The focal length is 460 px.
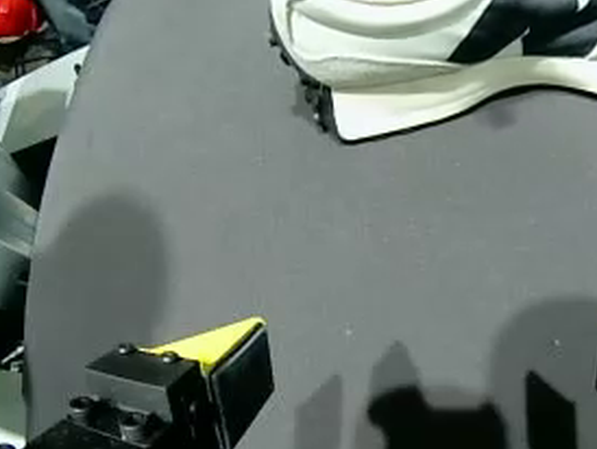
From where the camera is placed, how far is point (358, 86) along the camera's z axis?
0.230 meters

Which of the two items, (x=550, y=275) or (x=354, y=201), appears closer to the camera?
(x=550, y=275)

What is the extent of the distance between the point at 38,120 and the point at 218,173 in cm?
71.2

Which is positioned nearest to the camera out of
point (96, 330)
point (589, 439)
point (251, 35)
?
point (589, 439)

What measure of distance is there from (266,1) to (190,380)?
32.9cm

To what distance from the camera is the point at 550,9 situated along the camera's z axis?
0.173 m

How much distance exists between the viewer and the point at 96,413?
0.245ft

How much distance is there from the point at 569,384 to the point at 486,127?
0.471ft

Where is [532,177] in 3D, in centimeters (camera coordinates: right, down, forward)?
(11.9, -2.3, 21.4)

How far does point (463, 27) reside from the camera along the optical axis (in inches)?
7.12

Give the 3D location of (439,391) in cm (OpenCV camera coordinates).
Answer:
(6.0, 7.8, 19.6)

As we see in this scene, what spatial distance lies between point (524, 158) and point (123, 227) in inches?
10.06

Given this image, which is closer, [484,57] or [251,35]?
[484,57]

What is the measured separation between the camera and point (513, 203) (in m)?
0.213

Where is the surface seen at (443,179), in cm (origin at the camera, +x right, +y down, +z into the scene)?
(7.6, -2.3, 23.2)

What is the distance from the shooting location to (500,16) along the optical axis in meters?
0.175

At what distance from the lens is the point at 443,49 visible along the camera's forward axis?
19.3 cm

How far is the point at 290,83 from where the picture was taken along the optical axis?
29.5cm

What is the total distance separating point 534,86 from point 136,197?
0.875 ft

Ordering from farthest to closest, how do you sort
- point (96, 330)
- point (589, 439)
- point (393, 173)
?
point (96, 330) → point (393, 173) → point (589, 439)

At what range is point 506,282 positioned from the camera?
0.202 meters

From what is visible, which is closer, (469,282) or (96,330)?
(469,282)

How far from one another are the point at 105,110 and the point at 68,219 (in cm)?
9.6
